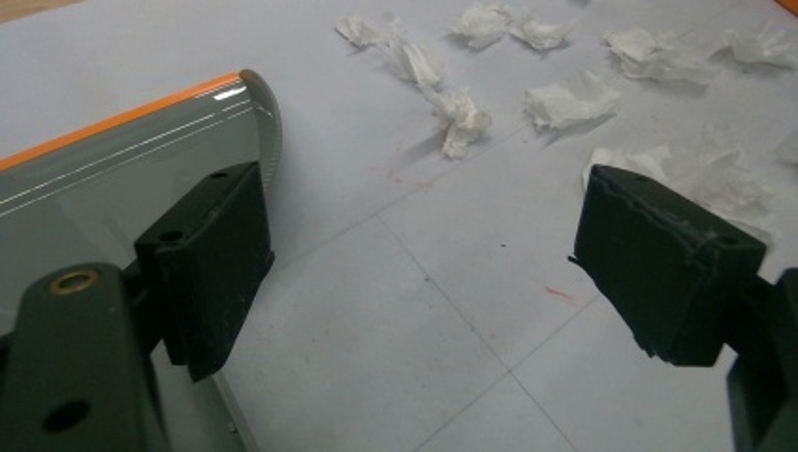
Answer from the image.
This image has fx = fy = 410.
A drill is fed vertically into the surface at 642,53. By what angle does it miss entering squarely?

approximately 5 degrees

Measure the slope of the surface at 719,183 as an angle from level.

approximately 71 degrees

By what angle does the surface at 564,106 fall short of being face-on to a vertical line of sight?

approximately 9 degrees

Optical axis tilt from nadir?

approximately 33 degrees

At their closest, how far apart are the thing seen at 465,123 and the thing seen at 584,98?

approximately 2.9 cm

